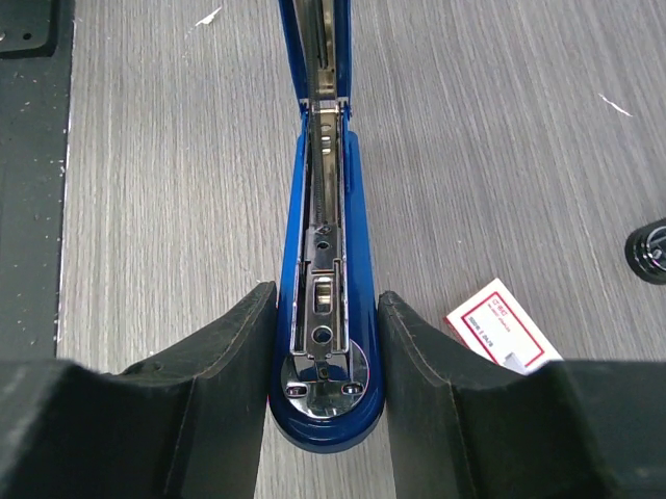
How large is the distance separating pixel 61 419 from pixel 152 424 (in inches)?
0.61

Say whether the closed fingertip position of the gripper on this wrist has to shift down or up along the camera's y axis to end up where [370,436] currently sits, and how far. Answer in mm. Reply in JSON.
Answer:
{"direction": "down", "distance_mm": 87}

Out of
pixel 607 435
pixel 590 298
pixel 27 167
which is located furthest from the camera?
pixel 27 167

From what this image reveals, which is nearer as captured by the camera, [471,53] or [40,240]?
[40,240]

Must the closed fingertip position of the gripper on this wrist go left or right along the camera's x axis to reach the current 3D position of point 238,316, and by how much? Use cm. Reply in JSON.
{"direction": "left", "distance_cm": 2.4}

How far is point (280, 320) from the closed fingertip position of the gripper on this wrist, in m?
0.023

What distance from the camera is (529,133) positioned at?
269 mm

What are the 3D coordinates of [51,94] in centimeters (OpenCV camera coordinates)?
(-19.9, -10.9, 28.4)

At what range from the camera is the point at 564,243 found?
0.251 meters

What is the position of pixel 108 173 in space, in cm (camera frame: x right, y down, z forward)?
(-15.0, -5.1, 26.9)

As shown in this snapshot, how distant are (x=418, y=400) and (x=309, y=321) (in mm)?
49

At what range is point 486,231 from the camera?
25.4cm

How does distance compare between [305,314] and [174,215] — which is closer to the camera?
[305,314]

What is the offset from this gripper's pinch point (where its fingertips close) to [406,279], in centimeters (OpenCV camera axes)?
(4.6, 0.0, 9.8)

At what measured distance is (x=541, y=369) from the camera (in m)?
0.038

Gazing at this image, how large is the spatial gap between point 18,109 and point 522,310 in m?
0.356

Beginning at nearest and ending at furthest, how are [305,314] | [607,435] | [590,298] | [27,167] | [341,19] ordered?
[607,435] → [305,314] → [341,19] → [590,298] → [27,167]

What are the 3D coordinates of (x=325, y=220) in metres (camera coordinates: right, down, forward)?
(-0.003, -0.010, 0.139)

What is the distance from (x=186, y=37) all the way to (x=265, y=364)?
271 mm

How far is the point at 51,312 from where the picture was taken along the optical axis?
0.811ft

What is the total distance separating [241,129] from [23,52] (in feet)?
0.558

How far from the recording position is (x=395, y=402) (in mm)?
99

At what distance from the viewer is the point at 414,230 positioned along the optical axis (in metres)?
0.255

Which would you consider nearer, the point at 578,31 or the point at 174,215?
the point at 174,215

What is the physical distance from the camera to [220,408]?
0.238 feet

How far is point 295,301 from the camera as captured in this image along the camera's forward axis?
0.398 ft

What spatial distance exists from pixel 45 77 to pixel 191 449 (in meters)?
0.330
